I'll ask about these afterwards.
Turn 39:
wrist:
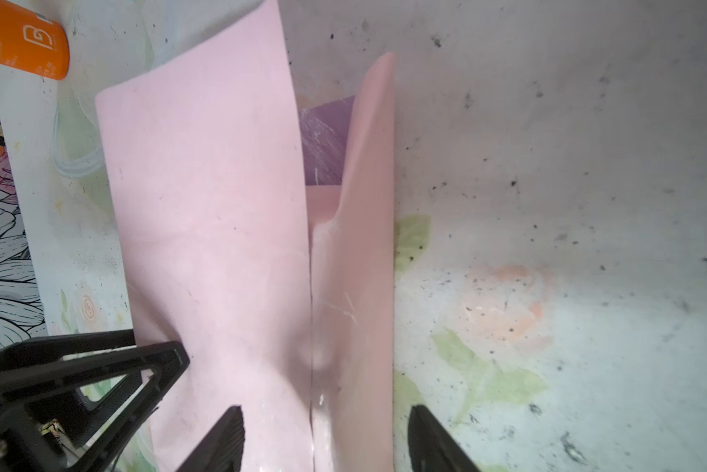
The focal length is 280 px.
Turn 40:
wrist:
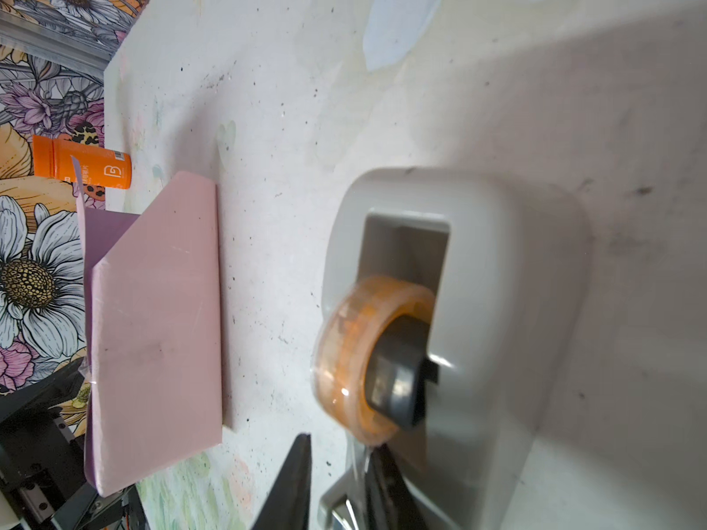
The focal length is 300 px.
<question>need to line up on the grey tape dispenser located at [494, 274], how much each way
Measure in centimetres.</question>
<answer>Right by 3.0 centimetres and up by 6.4 centimetres.</answer>
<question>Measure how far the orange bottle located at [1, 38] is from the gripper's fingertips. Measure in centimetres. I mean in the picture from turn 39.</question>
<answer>41.5 centimetres.</answer>
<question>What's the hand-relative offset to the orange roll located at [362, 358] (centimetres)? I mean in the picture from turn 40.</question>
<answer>Right by 0.7 centimetres, up by 4.2 centimetres and back by 0.8 centimetres.</answer>
